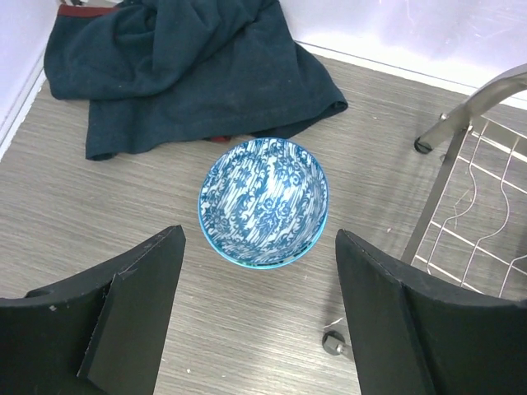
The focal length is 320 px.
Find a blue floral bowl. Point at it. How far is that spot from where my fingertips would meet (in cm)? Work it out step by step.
Where the fingertips would meet: at (258, 235), depth ≈ 14.9 cm
Blue floral bowl: at (262, 205), depth ≈ 33.6 cm
Ahead = object depth − fingertip depth = 33.6 − 14.9 = 18.7 cm
Right of the fingertips ≈ 0.1 cm
Down from the fingertips ≈ -1.0 cm
Straight-line distance = √(ahead² + right² + down²) = √(18.7² + 0.1² + (-1.0)²) = 18.7 cm
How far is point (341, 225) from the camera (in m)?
0.374
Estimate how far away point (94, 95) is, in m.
0.382
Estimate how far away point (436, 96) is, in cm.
42.3
